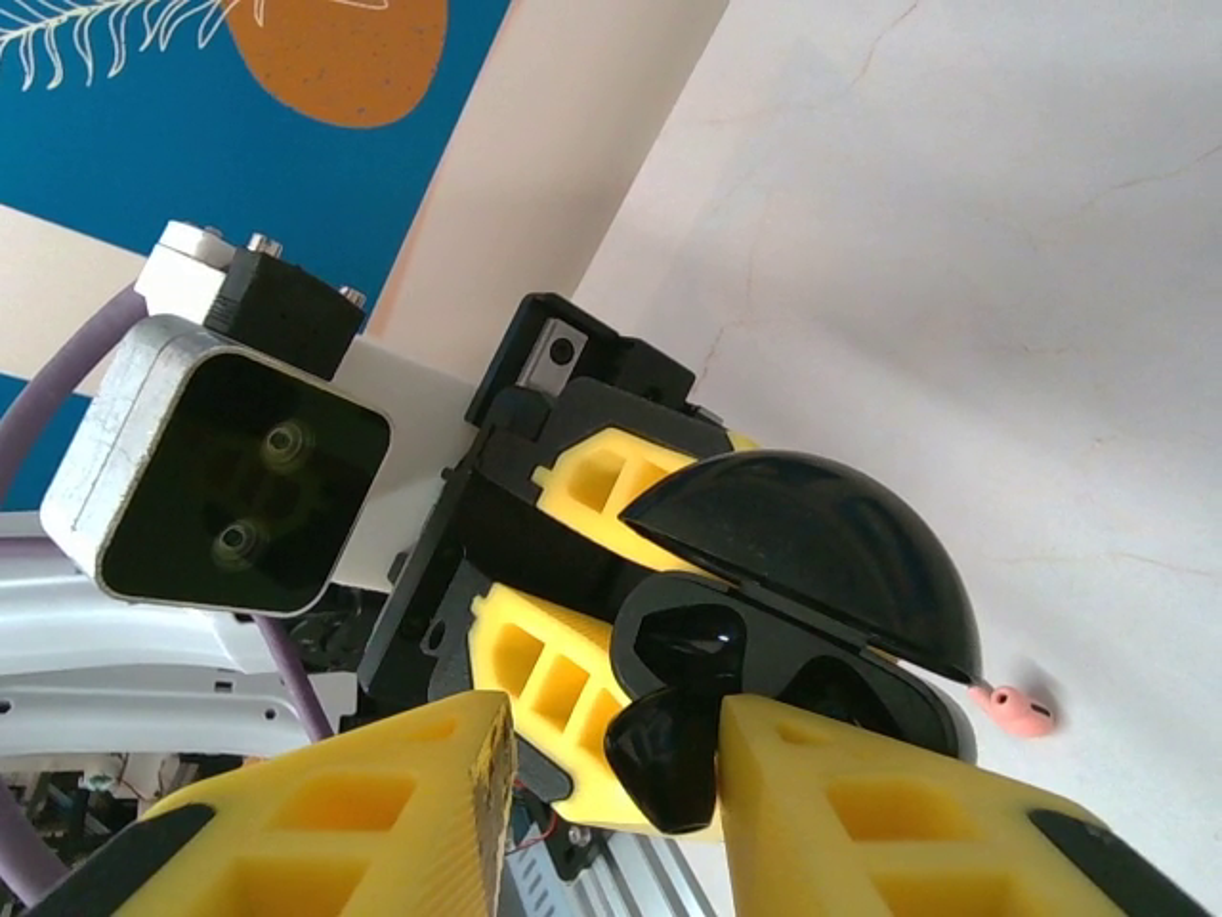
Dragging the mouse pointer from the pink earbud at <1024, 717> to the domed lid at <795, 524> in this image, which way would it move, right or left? left
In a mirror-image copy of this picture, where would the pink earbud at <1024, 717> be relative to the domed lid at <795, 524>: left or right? left
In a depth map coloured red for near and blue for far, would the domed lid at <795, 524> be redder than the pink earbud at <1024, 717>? yes
